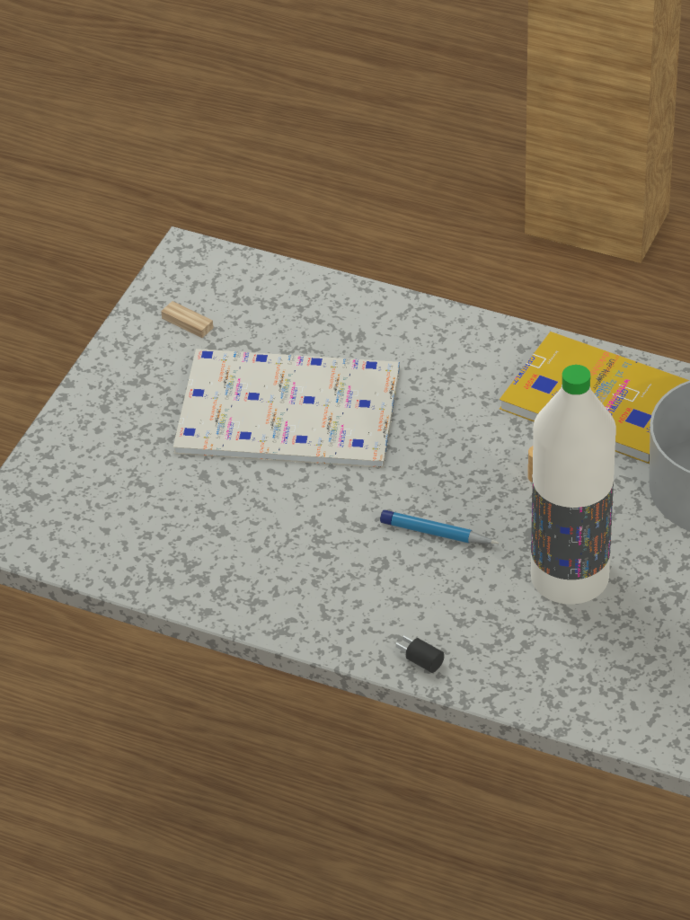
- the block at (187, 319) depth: 12.2 feet
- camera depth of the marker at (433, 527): 11.3 feet
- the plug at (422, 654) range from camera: 10.8 feet
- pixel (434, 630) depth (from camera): 11.0 feet
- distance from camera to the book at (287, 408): 11.8 feet
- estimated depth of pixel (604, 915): 13.7 feet
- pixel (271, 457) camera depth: 11.6 feet
